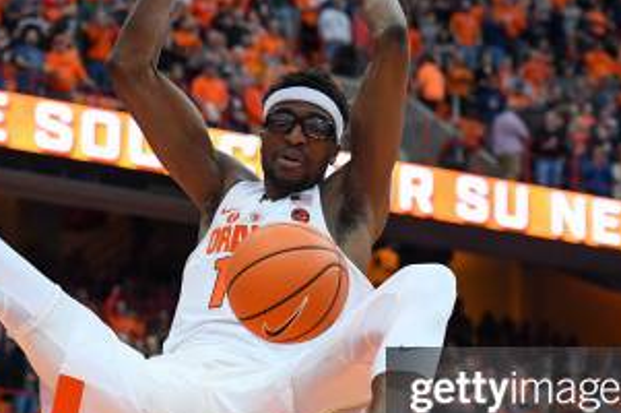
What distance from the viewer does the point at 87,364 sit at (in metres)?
6.65

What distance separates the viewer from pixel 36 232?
1008 inches

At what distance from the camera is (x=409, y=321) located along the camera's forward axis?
20.3 ft

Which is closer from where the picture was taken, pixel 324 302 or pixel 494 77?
pixel 324 302

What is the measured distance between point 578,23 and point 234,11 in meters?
6.63

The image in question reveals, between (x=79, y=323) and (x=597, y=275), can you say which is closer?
(x=79, y=323)

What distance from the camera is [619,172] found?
25443 millimetres

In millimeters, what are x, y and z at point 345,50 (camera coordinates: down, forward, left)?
(-1718, 24770, -387)

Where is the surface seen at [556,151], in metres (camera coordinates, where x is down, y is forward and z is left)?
(-0.62, 25.33, -2.77)

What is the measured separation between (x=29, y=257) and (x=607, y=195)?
6.50 m

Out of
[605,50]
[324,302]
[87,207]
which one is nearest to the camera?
[324,302]

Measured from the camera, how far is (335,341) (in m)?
6.42

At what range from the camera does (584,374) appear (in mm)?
7055

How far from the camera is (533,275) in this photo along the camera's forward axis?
30182mm

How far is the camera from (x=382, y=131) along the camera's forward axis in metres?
7.07

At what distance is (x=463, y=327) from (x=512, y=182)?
10.5ft

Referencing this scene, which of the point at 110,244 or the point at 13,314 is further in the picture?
the point at 110,244

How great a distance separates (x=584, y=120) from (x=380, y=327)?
65.8 ft

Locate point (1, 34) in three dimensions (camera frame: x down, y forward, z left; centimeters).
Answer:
(-167, 2165, 299)

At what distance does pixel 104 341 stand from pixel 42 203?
19054 mm

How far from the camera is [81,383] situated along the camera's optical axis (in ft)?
21.8

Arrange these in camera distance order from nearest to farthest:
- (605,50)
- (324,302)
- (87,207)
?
(324,302) < (87,207) < (605,50)

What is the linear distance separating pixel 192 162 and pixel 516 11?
71.1 feet
